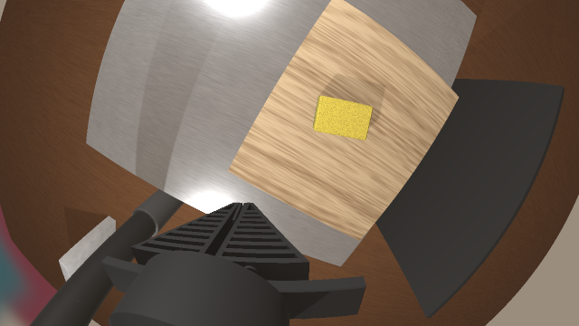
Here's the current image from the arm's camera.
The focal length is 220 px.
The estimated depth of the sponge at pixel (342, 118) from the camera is 39.6 cm.
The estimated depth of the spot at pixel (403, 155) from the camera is 45.2 cm.
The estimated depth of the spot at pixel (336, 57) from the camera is 39.4 cm.
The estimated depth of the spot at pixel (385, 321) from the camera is 173.2 cm.
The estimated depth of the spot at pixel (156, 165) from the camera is 46.7 cm.
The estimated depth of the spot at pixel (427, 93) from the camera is 40.9 cm.
